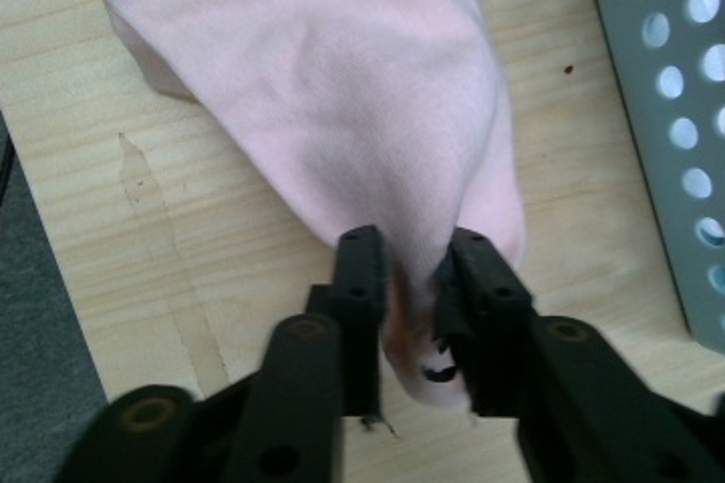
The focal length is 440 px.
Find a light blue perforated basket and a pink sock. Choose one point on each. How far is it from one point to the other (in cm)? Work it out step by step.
Light blue perforated basket: pixel (723, 180), depth ≈ 11.6 cm
Pink sock: pixel (349, 87), depth ≈ 9.8 cm
Difference in the image plane ≈ 10.1 cm
Depth difference = 11.6 - 9.8 = 1.8 cm
Distance = √(difference in the image plane² + depth difference²) = √(10.1² + 1.8²) = 10.3 cm
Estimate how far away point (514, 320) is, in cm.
7.5
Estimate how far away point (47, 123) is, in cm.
12.8
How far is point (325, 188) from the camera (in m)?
0.10
